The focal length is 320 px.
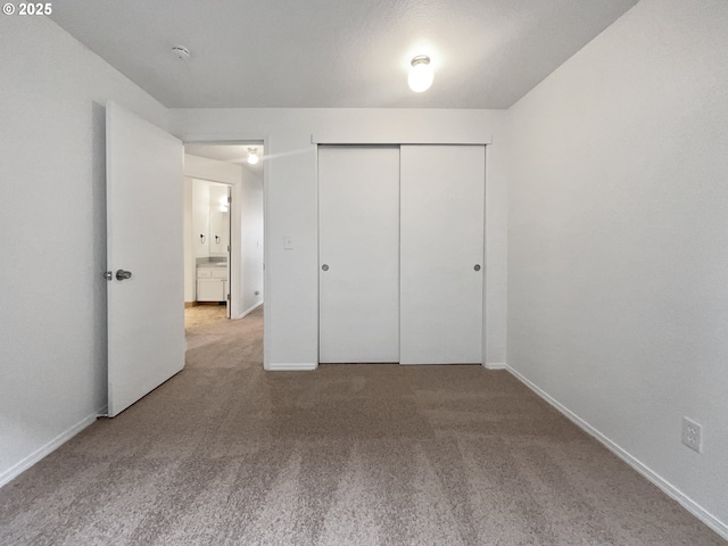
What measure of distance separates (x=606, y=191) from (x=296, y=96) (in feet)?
7.20

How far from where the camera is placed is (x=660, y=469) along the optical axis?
1.41m

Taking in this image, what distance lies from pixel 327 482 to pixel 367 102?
103 inches

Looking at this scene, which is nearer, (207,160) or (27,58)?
(27,58)

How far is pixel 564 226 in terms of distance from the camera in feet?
6.77

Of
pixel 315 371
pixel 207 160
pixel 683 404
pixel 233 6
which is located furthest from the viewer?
pixel 207 160

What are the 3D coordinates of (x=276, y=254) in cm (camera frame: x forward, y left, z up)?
(277, 74, 16)

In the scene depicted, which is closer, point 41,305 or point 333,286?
point 41,305

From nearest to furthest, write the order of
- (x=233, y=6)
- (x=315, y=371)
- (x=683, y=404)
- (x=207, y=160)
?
(x=683, y=404) → (x=233, y=6) → (x=315, y=371) → (x=207, y=160)

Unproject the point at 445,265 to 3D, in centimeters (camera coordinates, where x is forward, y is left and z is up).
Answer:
(289, -72, 7)

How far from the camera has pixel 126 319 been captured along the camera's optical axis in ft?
6.84

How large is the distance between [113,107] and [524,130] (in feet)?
9.23

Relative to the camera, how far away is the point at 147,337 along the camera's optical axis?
2301 millimetres

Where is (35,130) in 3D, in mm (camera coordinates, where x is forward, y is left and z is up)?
(1588, 1606, 699)

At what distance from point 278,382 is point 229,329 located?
2024 millimetres

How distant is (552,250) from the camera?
2191 mm

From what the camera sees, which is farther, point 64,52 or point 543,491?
point 64,52

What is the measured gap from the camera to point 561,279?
210 cm

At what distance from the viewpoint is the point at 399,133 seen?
9.12 ft

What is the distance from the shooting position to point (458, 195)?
286 cm

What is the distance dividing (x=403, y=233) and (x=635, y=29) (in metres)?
1.82

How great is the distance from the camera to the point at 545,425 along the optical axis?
74.5 inches

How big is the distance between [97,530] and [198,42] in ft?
7.70
